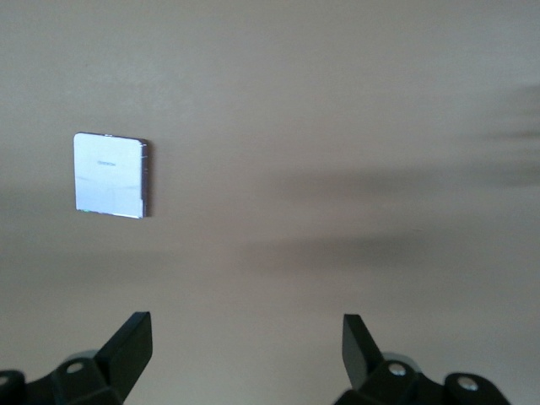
Query: What planar nudge makes the fingers point straight at the phone near (111, 164)? Answer in a sentence.
Result: I'd say 15.6cm to the left and 8.0cm up.
Query: remaining end effector advance to the phone near (111, 164)? Tell me briefly.
Result: The phone near (111, 164): 19.0cm.
